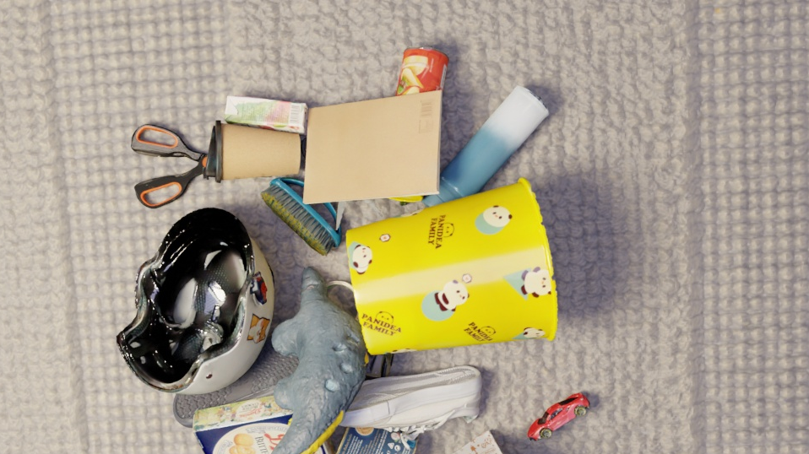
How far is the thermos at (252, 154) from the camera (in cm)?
116.5
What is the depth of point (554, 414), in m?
1.163
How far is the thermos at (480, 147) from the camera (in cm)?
115.0
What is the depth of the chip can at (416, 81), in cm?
113.9
